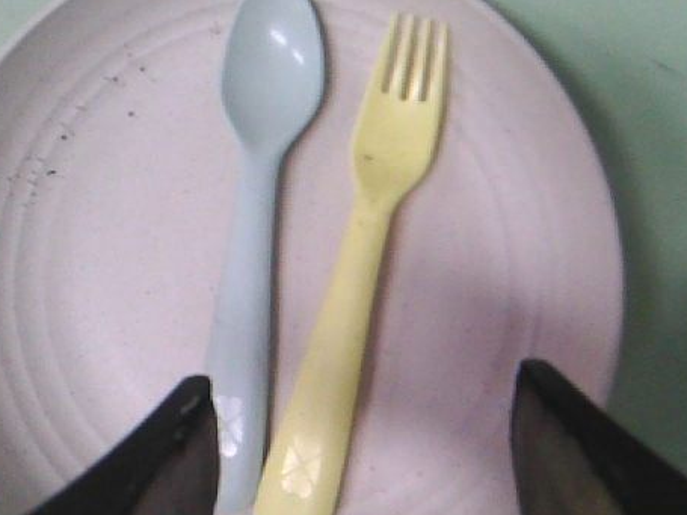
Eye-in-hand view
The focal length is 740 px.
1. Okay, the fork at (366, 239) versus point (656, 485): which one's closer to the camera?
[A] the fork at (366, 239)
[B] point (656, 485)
B
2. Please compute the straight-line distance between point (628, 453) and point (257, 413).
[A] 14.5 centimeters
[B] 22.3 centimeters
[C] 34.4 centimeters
A
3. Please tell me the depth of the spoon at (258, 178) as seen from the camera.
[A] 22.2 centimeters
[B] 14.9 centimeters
A
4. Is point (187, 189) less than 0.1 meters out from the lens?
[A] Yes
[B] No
B
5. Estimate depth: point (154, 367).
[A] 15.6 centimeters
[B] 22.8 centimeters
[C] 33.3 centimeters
B
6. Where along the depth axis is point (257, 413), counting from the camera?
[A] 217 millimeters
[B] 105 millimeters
A
